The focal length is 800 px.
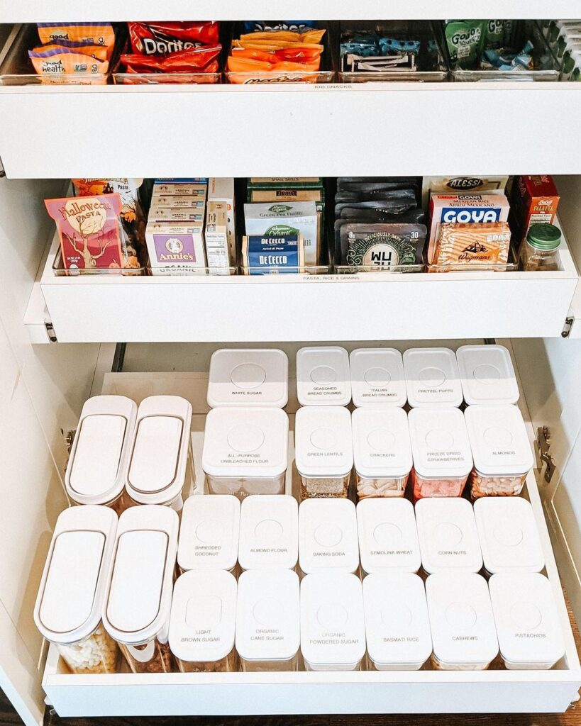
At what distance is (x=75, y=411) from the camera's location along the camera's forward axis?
1756 mm

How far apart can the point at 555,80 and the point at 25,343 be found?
990mm

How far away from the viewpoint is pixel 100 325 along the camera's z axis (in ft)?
4.78

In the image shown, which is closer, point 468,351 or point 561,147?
point 561,147

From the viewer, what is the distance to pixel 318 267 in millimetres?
1405

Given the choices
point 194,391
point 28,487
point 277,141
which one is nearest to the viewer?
point 277,141

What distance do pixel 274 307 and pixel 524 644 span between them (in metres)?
0.73

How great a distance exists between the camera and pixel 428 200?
1455 mm

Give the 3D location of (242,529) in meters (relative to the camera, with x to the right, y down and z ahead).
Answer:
(-0.09, 0.31, 1.51)

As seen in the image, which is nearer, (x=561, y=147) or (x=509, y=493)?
(x=561, y=147)

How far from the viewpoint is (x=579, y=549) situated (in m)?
1.59

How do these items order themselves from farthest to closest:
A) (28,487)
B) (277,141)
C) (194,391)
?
(194,391) > (28,487) > (277,141)

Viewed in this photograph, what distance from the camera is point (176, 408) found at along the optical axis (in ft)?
5.31

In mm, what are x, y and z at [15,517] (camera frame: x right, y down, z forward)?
(-480, 270, 1399)

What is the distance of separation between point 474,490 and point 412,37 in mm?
851

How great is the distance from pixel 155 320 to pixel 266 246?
25cm

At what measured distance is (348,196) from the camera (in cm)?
147

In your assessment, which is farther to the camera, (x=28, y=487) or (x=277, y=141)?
(x=28, y=487)

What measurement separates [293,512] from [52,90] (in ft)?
2.78

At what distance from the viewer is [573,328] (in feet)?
4.74

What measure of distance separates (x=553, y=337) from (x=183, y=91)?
86 cm

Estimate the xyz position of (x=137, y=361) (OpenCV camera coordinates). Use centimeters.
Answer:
(-37, 0, 192)

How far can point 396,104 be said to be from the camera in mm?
1186
